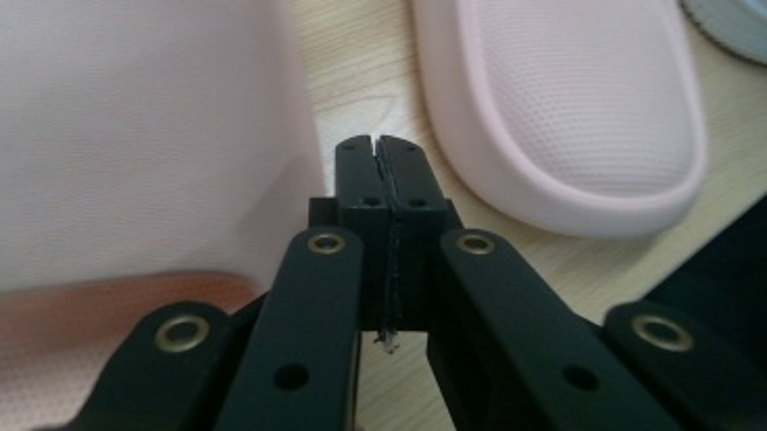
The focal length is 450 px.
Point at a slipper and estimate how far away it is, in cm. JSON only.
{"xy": [565, 103], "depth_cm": 13.2}
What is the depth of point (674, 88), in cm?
14.5
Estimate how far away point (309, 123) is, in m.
0.150
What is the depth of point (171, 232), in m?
0.113
